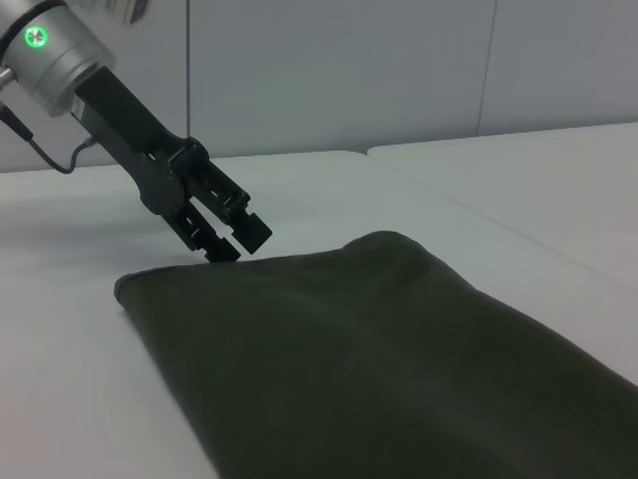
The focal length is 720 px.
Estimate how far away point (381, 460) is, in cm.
33.1
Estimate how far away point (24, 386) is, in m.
0.394
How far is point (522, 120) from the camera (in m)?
0.975
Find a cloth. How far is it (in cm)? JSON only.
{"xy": [353, 362], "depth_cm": 40.1}
